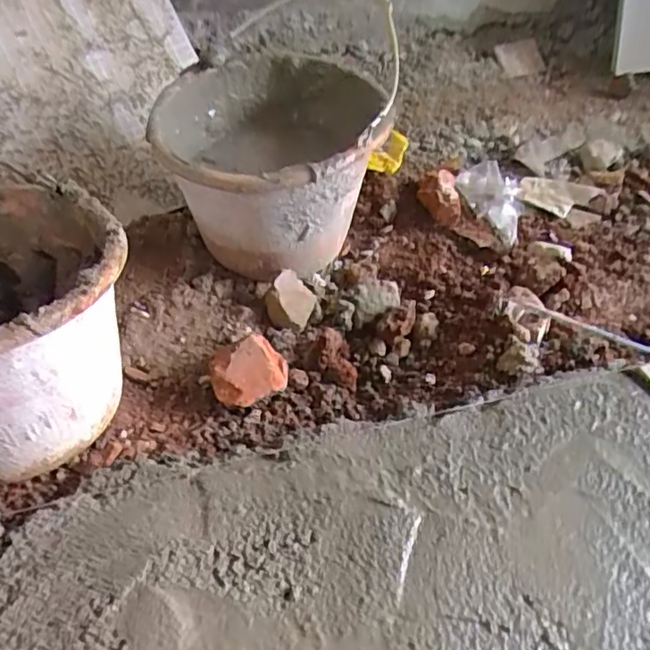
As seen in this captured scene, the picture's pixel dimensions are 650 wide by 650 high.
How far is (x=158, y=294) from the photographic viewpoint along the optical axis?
737 millimetres

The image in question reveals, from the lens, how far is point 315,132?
82.2 cm

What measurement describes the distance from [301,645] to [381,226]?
1.912ft

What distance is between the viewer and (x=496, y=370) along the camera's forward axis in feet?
2.142

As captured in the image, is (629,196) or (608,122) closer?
(629,196)

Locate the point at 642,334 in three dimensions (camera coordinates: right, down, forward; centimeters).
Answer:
(36.3, 1.1, 69.1)

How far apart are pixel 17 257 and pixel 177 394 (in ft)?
0.721

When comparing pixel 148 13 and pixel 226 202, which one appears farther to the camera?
pixel 148 13

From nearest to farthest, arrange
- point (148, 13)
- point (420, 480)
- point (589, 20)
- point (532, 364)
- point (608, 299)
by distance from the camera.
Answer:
point (420, 480) < point (532, 364) < point (608, 299) < point (148, 13) < point (589, 20)

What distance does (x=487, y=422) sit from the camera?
0.570m

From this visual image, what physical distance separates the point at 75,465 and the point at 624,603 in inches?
18.76

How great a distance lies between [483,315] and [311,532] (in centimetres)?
34.8

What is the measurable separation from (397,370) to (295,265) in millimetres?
178

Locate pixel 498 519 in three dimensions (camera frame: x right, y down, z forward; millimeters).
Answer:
(142, 158, 493)

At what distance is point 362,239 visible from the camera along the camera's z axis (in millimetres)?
867

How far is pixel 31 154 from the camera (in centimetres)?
79.7

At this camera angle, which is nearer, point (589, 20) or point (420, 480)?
point (420, 480)

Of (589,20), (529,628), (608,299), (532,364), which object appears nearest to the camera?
(529,628)

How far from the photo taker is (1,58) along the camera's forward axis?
811 millimetres

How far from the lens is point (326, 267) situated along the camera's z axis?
31.45 inches

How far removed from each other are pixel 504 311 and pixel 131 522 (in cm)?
46.1

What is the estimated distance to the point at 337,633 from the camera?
0.430 metres

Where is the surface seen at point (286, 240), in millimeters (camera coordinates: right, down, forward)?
(-45, -98, 699)
